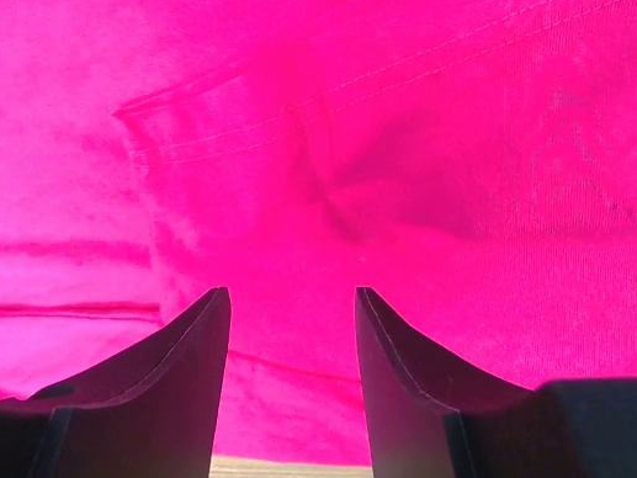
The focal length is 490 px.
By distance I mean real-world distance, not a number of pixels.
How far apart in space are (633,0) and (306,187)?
0.11m

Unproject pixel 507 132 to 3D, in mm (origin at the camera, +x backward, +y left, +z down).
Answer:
(-153, -60, -34)

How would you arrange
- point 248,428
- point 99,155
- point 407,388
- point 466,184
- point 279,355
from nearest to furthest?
1. point 407,388
2. point 466,184
3. point 99,155
4. point 279,355
5. point 248,428

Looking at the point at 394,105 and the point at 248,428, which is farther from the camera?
the point at 248,428

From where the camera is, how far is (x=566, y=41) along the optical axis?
0.450 feet

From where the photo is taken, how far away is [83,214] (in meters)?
0.21

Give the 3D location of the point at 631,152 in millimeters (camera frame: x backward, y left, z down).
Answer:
(-147, -95, -27)

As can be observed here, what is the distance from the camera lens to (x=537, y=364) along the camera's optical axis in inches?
7.65

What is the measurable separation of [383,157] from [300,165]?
0.03m

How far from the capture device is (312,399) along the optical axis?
0.23 meters

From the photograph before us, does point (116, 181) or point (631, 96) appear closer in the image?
point (631, 96)

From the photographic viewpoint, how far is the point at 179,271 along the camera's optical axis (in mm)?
217

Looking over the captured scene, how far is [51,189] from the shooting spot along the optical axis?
0.694 feet

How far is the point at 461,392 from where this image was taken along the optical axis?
0.07 metres

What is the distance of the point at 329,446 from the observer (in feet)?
0.82

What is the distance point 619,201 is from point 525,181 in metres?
0.03

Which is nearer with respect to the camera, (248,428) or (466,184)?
(466,184)

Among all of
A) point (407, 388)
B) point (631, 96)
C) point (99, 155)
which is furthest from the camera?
point (99, 155)

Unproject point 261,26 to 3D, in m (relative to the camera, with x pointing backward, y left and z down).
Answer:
(-0.155, 0.018, -0.069)

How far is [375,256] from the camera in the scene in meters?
0.19

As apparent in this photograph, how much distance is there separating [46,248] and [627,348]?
25.4 cm

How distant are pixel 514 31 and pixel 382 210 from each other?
0.07m

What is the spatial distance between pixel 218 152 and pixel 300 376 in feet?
0.37
